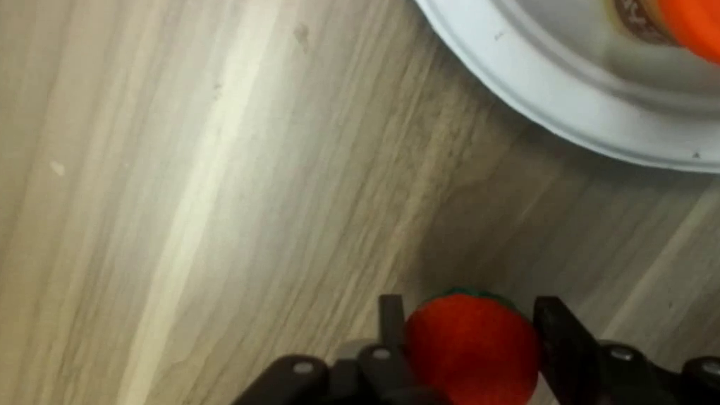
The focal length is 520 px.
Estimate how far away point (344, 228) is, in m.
0.187
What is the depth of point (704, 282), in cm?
18.4
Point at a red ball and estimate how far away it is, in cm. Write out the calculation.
Pixel: (472, 360)
Edge pixels: (424, 303), (527, 402)
Size in the image = √((527 − 424)² + (402 − 303)²) = 143 px
Actual size ≈ 4.2 cm
Depth = focal length × actual size ÷ size in the image = 520 × 4.2 ÷ 143 = 15.3 cm
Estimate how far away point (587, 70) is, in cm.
14.7
